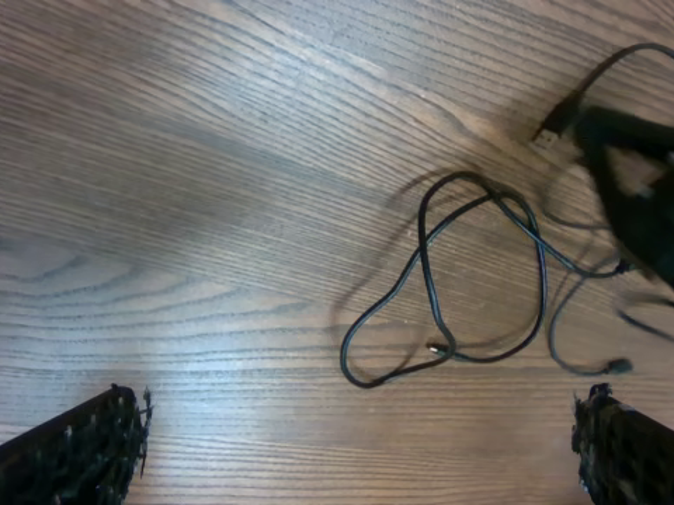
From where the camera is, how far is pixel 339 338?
34.3 centimetres

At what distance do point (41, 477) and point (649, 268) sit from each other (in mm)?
248

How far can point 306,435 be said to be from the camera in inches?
14.39

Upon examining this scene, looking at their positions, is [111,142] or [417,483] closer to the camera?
[111,142]

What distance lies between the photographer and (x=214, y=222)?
288 millimetres

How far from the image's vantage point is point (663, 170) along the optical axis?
0.740ft

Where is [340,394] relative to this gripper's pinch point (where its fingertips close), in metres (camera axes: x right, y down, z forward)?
(-0.002, 0.079, 0.266)

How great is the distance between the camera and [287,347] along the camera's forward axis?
1.093 feet

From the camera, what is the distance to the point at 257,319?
31.9 cm

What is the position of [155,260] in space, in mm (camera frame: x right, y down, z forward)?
(-111, 5, 286)

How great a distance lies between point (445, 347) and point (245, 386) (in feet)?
0.536

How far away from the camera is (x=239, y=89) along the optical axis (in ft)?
0.875

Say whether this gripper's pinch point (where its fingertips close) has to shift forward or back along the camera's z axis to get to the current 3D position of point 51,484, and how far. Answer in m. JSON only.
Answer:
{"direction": "back", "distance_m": 0.021}

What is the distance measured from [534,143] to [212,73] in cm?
23.0

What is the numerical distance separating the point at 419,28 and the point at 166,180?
181mm

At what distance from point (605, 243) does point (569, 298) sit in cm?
5.8

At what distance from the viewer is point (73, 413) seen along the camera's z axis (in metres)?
0.081

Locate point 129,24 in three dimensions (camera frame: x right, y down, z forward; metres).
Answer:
(-0.107, -0.118, 0.242)

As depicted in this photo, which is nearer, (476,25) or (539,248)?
(476,25)

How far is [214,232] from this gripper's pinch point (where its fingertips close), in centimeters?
21.7

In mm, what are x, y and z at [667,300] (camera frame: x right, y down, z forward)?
(337, 49, 440)

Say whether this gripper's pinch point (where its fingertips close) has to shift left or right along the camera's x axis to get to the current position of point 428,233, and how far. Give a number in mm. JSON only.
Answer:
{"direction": "right", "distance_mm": 63}

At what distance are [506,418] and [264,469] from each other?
0.229 metres

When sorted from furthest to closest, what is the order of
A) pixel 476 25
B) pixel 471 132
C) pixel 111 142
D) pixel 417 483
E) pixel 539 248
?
pixel 417 483 → pixel 539 248 → pixel 471 132 → pixel 476 25 → pixel 111 142

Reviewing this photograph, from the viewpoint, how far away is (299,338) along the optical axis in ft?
1.095

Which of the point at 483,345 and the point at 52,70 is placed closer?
the point at 52,70

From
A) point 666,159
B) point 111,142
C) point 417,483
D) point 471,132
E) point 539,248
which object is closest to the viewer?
point 666,159
